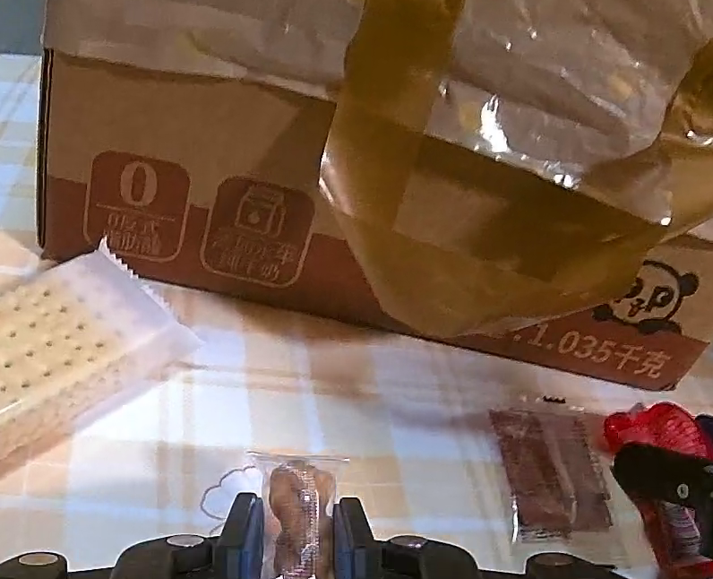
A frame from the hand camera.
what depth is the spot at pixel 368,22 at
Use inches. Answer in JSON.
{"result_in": 7.5}
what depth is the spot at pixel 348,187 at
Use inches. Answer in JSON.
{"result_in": 8.1}
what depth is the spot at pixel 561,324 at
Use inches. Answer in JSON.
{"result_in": 10.5}
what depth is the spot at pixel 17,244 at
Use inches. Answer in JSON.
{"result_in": 9.6}
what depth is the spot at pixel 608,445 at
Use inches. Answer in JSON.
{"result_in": 10.0}
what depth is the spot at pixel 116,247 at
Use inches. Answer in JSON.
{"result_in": 9.4}
